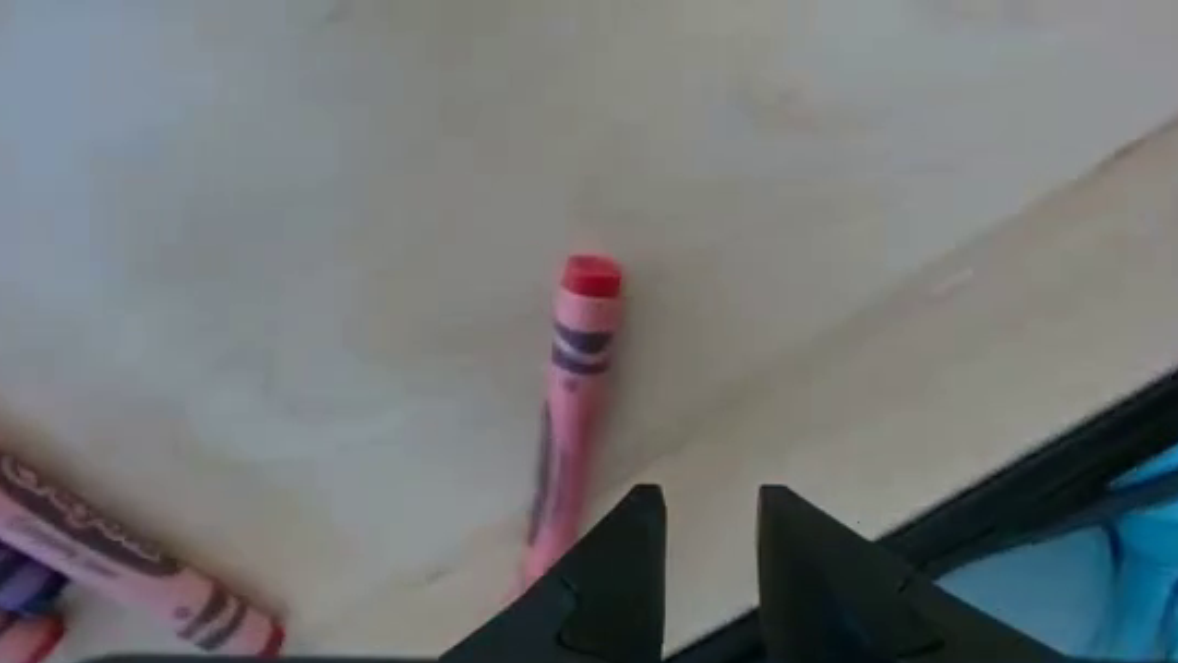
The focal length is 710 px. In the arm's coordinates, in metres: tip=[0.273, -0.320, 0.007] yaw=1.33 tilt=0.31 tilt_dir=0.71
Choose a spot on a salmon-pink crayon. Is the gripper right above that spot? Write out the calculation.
Salmon-pink crayon: pixel (29, 513)
Where the gripper would land: (685, 457)
Gap right in the picture ≈ -0.097 m
Gap up in the picture ≈ 0.009 m (measured in the arm's xy plane; from this camera angle, the point appears below the landing spot)
Picture right, in the arm's axes = (cos(yaw), sin(yaw)) = (cos(1.33), sin(1.33)) = (0.238, 0.971)
Picture up, in the arm's axes = (-sin(yaw), cos(yaw)) = (-0.971, 0.238)
Move = gap right * picture right + gap up * picture up = -0.097 * (0.238, 0.971) + 0.009 * (-0.971, 0.238) = (-0.032, -0.092) m
Target = tip + move = (0.273, -0.320) + (-0.032, -0.092) = (0.241, -0.412) m
Length of the move = sqrt((-0.032)^2 + (-0.092)^2) = 0.097 m
Lined up (within 0.02 m)? 0.097 >= 0.02, so no
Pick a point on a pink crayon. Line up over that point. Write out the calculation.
Pink crayon: pixel (1, 640)
Where the gripper would land: (685, 457)
Gap right in the picture ≈ -0.108 m
Gap up in the picture ≈ -0.011 m
Picture right, in the arm's axes = (cos(yaw), sin(yaw)) = (cos(1.33), sin(1.33)) = (0.238, 0.971)
Picture up, in the arm's axes = (-sin(yaw), cos(yaw)) = (-0.971, 0.238)
Move = gap right * picture right + gap up * picture up = -0.108 * (0.238, 0.971) + (-0.011) * (-0.971, 0.238) = (-0.015, -0.107) m
Target = tip + move = (0.273, -0.320) + (-0.015, -0.107) = (0.258, -0.427) m
Length of the move = sqrt((-0.015)^2 + (-0.107)^2) = 0.108 m
Lined up to begin with (within 0.02 m)? 0.108 >= 0.02, so no
